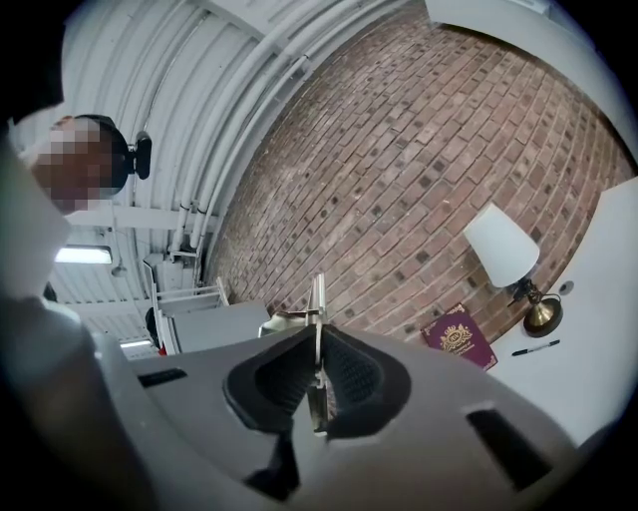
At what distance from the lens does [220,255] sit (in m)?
1.45

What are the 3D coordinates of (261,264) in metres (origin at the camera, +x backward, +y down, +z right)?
(-0.974, 0.093, -0.395)

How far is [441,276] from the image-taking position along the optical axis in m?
0.41

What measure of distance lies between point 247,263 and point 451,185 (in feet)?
4.13

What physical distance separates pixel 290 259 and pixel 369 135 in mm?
722

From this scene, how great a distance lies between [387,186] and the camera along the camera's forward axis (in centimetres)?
51.8

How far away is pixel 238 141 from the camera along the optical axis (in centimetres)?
91.8

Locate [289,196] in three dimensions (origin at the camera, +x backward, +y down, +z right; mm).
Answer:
(-823, -316, -176)

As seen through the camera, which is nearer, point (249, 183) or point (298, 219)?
point (298, 219)

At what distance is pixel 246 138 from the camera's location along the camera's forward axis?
3.298 feet

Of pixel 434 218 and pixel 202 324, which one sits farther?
pixel 202 324

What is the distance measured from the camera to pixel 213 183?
103.6 centimetres

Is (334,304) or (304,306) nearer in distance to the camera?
(334,304)

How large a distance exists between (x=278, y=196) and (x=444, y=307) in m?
0.98

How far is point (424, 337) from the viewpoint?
43.1cm

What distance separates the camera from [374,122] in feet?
1.73

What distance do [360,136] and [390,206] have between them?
0.36 m
